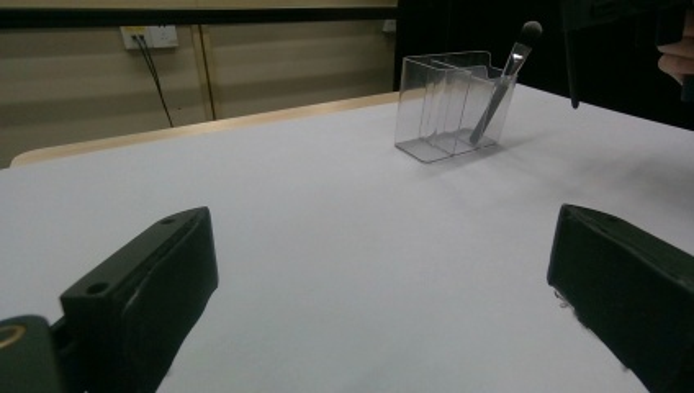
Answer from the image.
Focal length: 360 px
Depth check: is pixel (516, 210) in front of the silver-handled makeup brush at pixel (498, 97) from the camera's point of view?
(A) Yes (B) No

(A) Yes

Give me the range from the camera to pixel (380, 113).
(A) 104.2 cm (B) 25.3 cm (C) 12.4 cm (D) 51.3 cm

(D) 51.3 cm

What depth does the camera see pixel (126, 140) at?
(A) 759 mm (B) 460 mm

(B) 460 mm

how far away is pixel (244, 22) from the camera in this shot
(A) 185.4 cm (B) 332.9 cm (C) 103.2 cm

(C) 103.2 cm

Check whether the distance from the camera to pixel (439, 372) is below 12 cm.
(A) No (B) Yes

(A) No

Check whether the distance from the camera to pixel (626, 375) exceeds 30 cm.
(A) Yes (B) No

(B) No

